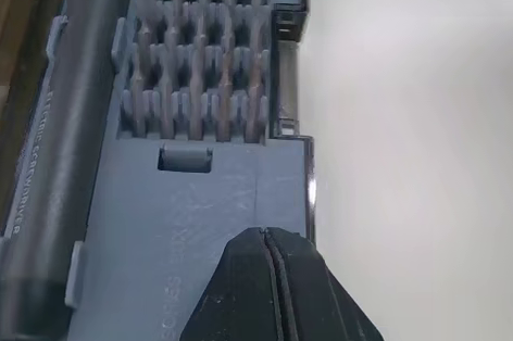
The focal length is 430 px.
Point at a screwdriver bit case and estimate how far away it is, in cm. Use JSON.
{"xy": [200, 164], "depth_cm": 11.5}
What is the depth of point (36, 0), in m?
0.134
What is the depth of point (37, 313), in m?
0.087
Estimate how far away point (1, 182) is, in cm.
11.4
